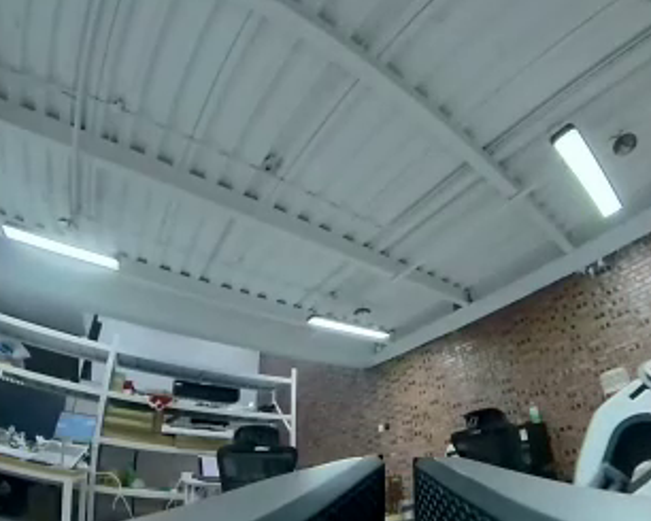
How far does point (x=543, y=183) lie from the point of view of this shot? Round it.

249cm.

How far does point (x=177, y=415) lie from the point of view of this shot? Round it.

305cm.

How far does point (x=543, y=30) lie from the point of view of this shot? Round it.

152cm.

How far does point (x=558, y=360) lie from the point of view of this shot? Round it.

273cm.

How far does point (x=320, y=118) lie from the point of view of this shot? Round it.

225cm.

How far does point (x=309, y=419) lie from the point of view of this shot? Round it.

617cm.

